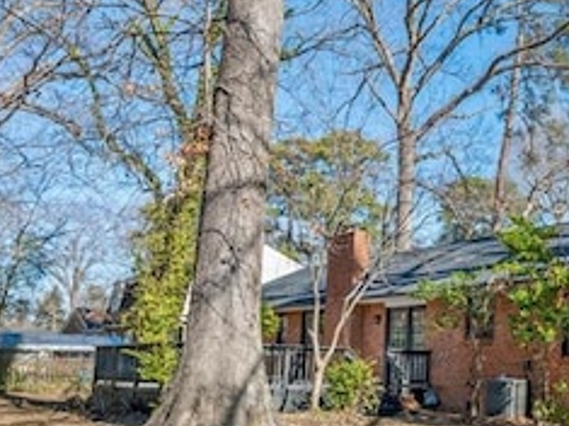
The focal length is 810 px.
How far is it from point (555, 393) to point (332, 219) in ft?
15.4

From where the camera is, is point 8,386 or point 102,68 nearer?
point 102,68

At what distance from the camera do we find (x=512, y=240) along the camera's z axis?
13281 millimetres

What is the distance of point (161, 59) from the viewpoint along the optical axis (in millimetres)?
15168

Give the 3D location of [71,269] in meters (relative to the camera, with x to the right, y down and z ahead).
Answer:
(-11.68, 3.23, 49.76)

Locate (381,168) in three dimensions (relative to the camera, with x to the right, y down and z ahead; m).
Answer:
(2.48, -1.13, 20.26)

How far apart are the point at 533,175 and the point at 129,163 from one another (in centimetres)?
1580

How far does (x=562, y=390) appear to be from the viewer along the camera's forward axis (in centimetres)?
1218

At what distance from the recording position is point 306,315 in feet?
69.1

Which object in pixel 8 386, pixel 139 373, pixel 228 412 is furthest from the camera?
pixel 8 386

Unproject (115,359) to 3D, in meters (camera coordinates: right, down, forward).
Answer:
(-2.98, 2.70, 15.92)

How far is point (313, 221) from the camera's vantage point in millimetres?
12938

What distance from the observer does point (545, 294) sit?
12.7 metres

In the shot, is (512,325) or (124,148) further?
(124,148)

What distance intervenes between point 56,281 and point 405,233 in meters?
33.4

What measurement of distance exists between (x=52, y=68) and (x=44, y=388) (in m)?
11.0

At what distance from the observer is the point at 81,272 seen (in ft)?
163

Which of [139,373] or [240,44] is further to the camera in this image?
[139,373]

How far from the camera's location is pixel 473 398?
14.7 m

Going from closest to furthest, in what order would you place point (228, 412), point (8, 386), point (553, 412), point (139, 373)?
point (228, 412) < point (553, 412) < point (139, 373) < point (8, 386)

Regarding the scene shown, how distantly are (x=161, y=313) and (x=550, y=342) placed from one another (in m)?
6.34

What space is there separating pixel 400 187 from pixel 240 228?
49.8ft

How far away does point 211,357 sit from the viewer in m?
8.38
